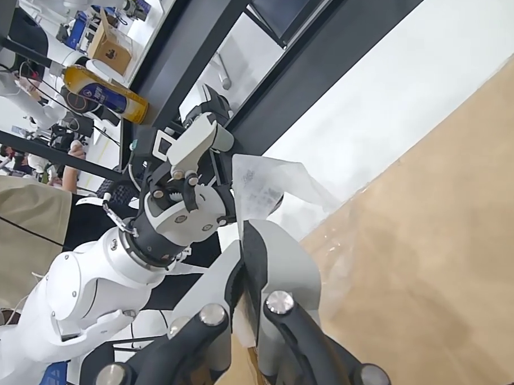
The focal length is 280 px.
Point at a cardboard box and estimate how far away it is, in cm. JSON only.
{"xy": [111, 46], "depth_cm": 129.7}
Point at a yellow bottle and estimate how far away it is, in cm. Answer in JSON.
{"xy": [80, 81], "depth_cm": 56.5}
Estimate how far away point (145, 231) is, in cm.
26.0
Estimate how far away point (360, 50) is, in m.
0.649
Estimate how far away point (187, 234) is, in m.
0.268
